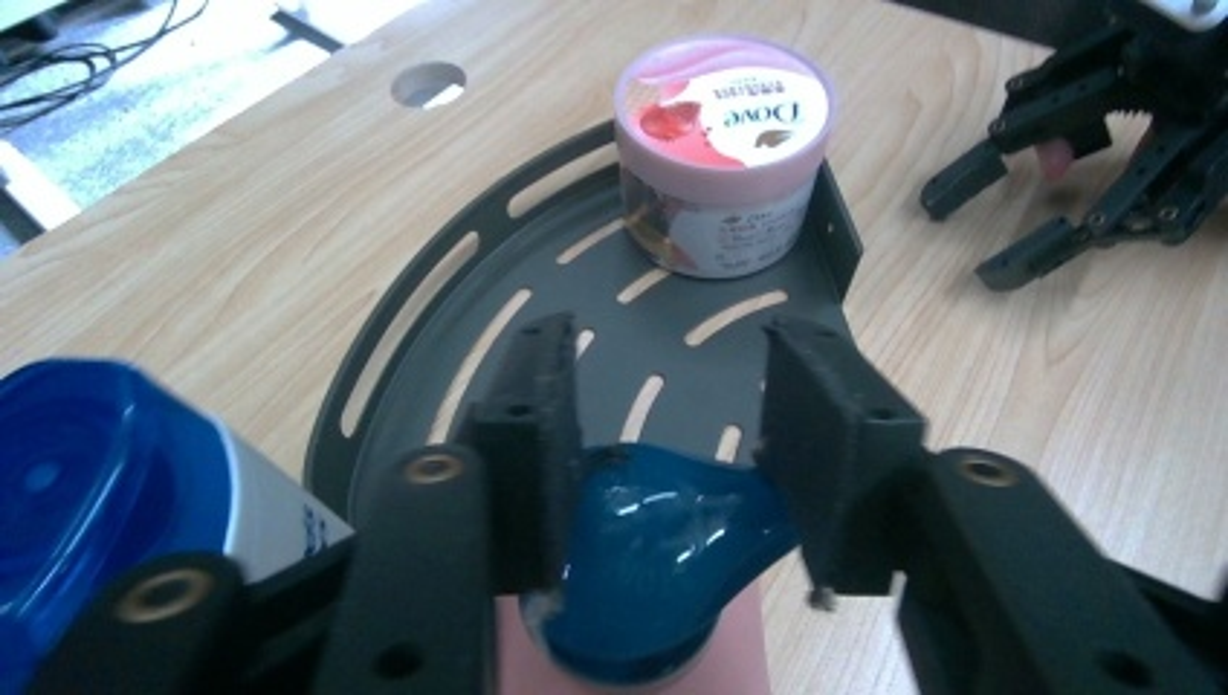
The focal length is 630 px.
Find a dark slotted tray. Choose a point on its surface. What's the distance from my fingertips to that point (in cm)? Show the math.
Where the fingertips would meet: pixel (667, 389), depth ≈ 11.4 cm
Dark slotted tray: pixel (508, 267), depth ≈ 31.6 cm
Forward = object depth − fingertip depth = 31.6 − 11.4 = 20.2 cm
Right of the fingertips ≈ -6.3 cm
Down from the fingertips ≈ -4.8 cm
Distance = √(forward² + right² + down²) = √(20.2² + (-6.3)² + (-4.8)²) = 21.7 cm
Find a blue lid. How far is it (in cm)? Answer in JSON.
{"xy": [114, 456], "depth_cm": 8.8}
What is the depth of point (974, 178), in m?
0.31
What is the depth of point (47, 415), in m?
0.09
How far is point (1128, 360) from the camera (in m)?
0.28
